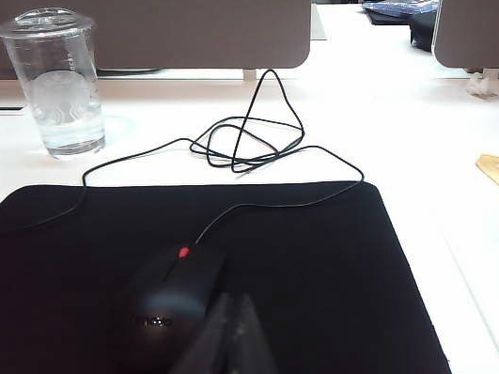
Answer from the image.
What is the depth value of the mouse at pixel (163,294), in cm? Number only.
26.6
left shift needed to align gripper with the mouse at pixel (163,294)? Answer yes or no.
Yes
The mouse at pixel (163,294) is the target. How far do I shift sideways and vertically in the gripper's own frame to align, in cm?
left 6.4, down 13.5
